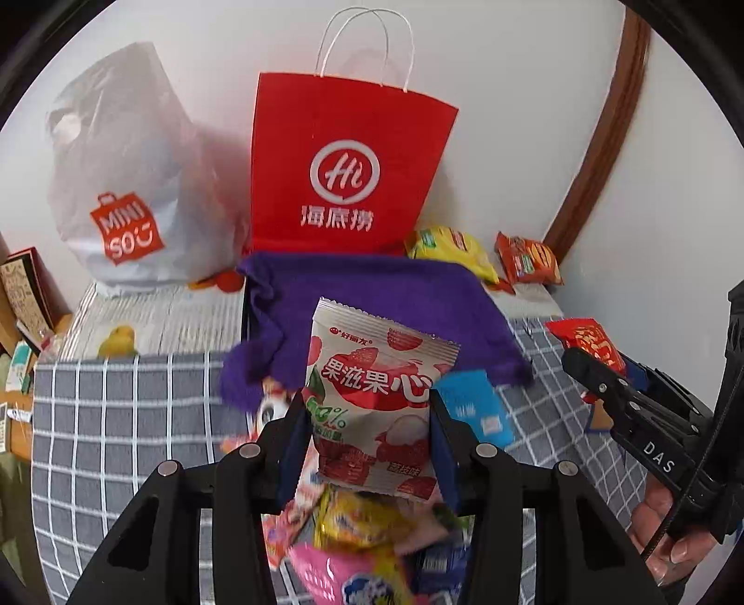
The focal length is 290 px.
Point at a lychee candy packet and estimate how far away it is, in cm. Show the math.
Pixel: (373, 370)
Edge pixels: (303, 388), (428, 409)
Size in the image = √((428 - 303)² + (409 - 388)²) = 127 px
Actual size ≈ 4.7 cm
Distance from the camera = focal length · actual size / size in the image = 290 · 4.7 / 127 = 10.7 cm
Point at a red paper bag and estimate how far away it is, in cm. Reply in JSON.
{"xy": [344, 156], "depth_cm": 29.2}
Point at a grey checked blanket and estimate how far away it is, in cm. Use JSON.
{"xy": [176, 404], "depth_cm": 22.8}
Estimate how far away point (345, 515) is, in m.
0.164
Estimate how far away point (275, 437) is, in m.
0.081
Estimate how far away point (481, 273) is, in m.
0.479
